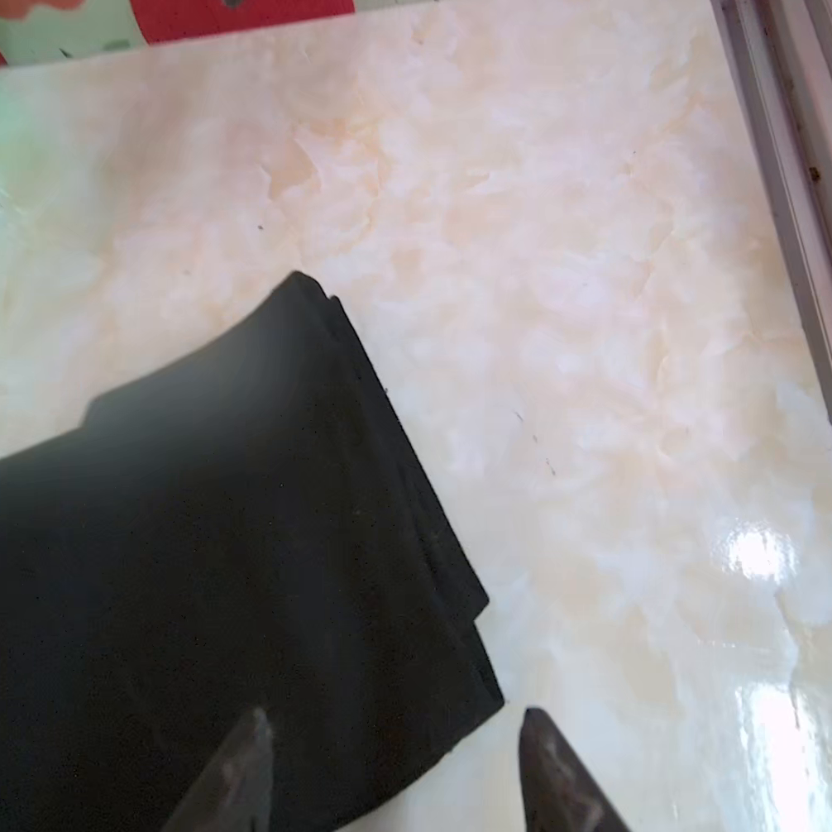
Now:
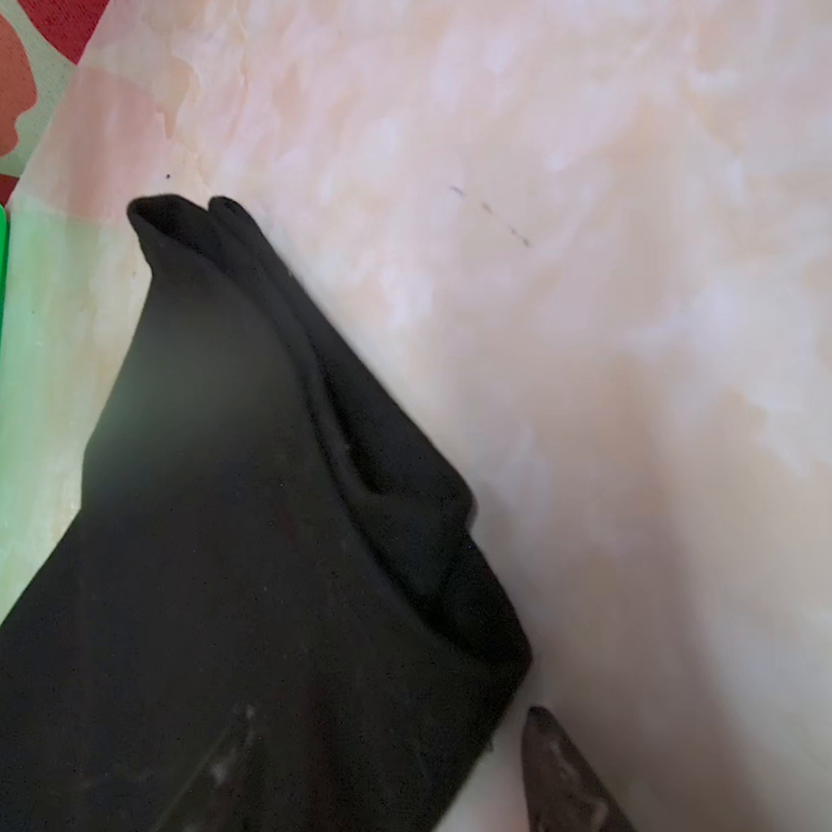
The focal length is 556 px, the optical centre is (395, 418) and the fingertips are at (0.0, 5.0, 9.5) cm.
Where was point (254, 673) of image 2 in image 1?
[271, 660]
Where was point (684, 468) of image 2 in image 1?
[605, 630]
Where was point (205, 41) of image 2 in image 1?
[337, 163]
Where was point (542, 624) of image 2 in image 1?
[508, 685]
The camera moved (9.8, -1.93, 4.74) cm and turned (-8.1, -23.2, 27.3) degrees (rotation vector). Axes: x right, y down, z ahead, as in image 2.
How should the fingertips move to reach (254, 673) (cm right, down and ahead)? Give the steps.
In image 1: (271, 660)
Lens distortion: small
Without the rotation = (271, 660) rotated by (8.1, 23.2, -27.3) degrees = (597, 555)
Disparity in x = 597 - 254 = 343 px
Pixels from centre = 597 - 395 = 202 px
Depth = (focal length * move right - pixels from centre * move ahead) / disparity = (556 * 9.8 - 202 * 4.74) / 343 = (5448.8 - 957.48) / 343 = 4491.32 / 343 = 13.1 cm
Right of the camera: about -3.3 cm
Down from the camera: about 5.6 cm
From the fingertips = (right, down, depth) - fingertips = (-3.3, 5.6, 13.1) - (0.0, 5.0, 9.5) = (-3.3, 0.6, 3.6) cm
Is that point where the fingertips would close? no
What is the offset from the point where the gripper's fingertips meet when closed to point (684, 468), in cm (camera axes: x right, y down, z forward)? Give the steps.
In image 1: (605, 630)
Lens distortion: small
Without the rotation = (605, 630) rotated by (8.1, 23.2, -27.3) degrees = (995, 384)
Disparity in x = 995 - 684 = 311 px
Pixels from centre = 995 - 395 = 600 px
Depth = (focal length * move right - pixels from centre * move ahead) / disparity = (556 * 9.8 - 600 * 4.74) / 311 = (5448.8 - 2844) / 311 = 2604.8 / 311 = 8.4 cm
Right of the camera = (x - centre x) * depth / focal length = (684 - 395) * 8.4 / 556 = 4.4 cm
Down from the camera = (y - centre y) * depth / focal length = (468 - 418) * 8.4 / 556 = 0.8 cm
From the fingertips = (right, down, depth) - fingertips = (4.4, 0.8, 8.4) - (0.0, 5.0, 9.5) = (4.4, -4.2, -1.1) cm
Is that point where the fingertips would close? no
